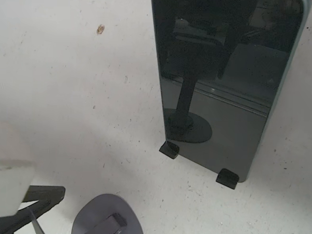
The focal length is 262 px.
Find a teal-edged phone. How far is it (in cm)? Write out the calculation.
Position in the image: (226, 65)
Edge pixels: (156, 48), (281, 86)
Size in pixels = √((281 - 156)² + (86 - 48)²) = 131 px
Real size ≈ 6.8 cm
Distance = focal length × real size / size in pixels = 262 × 6.8 / 131 = 13.6 cm
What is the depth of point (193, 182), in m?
0.251
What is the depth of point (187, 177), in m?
0.255
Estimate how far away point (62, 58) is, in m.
0.344
